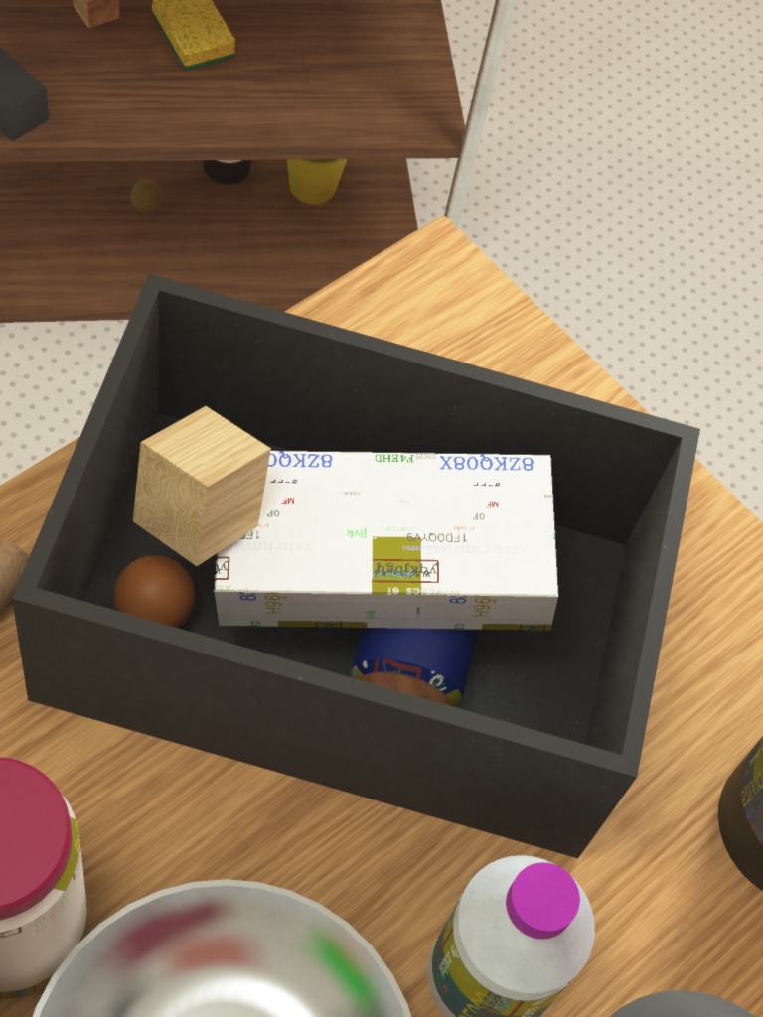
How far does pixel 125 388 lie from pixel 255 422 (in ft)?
0.378

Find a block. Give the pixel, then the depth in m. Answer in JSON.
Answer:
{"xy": [201, 485], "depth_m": 0.769}

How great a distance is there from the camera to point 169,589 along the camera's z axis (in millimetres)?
858

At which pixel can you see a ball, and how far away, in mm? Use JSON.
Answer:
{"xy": [155, 591], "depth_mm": 856}

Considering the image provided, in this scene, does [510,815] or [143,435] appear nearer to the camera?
[510,815]

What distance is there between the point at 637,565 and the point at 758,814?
146 millimetres

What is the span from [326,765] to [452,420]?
198 millimetres

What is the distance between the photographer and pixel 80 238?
6.555 ft

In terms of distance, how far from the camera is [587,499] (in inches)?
36.33

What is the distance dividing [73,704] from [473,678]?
215 mm

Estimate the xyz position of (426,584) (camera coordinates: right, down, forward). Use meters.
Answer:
(0.022, 0.038, 0.814)

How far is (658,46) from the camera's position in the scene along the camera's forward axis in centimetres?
230.9

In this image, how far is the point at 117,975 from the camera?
2.573 ft

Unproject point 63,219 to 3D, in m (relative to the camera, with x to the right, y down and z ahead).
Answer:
(-0.389, -0.353, 2.009)

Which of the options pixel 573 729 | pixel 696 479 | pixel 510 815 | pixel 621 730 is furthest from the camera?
pixel 696 479

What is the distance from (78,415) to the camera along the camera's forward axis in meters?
1.891

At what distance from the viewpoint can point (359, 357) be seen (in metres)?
0.864

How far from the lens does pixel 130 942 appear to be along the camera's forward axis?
0.786 m

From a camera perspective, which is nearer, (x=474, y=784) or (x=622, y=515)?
(x=474, y=784)
